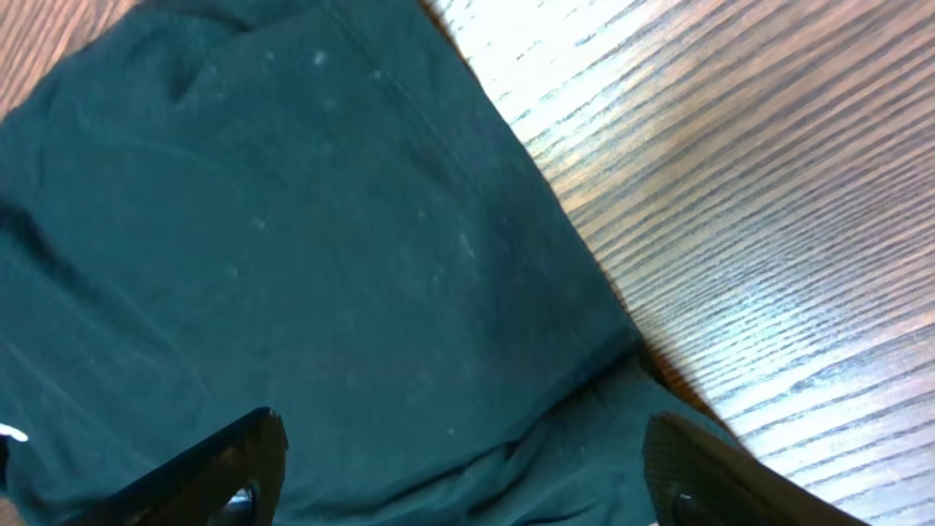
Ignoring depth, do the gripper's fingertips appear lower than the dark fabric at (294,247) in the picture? yes
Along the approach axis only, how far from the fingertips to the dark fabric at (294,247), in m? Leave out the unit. 0.124
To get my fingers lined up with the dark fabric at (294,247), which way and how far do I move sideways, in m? 0.077 to the left
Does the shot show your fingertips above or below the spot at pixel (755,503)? above
